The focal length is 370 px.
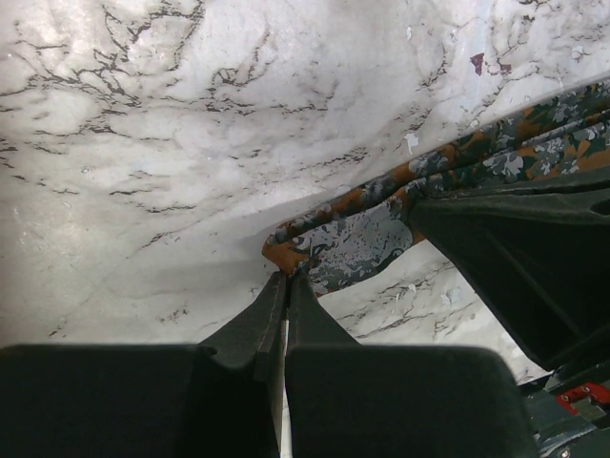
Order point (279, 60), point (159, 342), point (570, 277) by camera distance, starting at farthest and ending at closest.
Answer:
point (159, 342)
point (279, 60)
point (570, 277)

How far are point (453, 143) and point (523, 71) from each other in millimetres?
50

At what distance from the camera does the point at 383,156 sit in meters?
0.17

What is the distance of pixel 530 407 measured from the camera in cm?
27.9

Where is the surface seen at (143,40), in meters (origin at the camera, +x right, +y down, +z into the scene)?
(-0.054, -0.063, 0.121)

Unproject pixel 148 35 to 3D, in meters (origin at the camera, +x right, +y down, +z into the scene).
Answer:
(-0.052, -0.065, 0.121)

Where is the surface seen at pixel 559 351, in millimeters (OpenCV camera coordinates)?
(86, 41, 127)

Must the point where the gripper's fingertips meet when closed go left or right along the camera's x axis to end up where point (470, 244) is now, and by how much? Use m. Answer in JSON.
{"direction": "right", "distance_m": 0.070}

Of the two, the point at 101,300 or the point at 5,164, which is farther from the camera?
the point at 101,300

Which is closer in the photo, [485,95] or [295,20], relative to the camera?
[295,20]

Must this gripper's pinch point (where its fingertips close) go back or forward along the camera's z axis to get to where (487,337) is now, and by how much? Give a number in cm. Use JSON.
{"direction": "forward", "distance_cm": 8.6}

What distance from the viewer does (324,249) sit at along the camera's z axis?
5.87 inches

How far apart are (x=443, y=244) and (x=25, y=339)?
168mm

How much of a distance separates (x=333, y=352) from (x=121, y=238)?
129 millimetres

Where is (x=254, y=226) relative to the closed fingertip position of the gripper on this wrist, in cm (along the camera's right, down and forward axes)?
(-1.5, -2.2, 0.7)

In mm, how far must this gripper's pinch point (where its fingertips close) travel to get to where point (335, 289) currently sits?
21

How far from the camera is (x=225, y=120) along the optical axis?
0.453ft

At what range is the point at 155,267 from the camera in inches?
5.80

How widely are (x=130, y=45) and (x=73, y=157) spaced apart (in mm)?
42

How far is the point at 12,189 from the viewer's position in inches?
4.81

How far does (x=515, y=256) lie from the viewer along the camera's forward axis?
130 mm

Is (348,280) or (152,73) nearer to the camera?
(152,73)

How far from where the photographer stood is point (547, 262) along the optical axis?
4.76 inches

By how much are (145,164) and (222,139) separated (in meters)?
0.03

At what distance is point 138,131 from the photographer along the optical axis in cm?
12.9

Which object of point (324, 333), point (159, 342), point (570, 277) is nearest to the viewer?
point (324, 333)
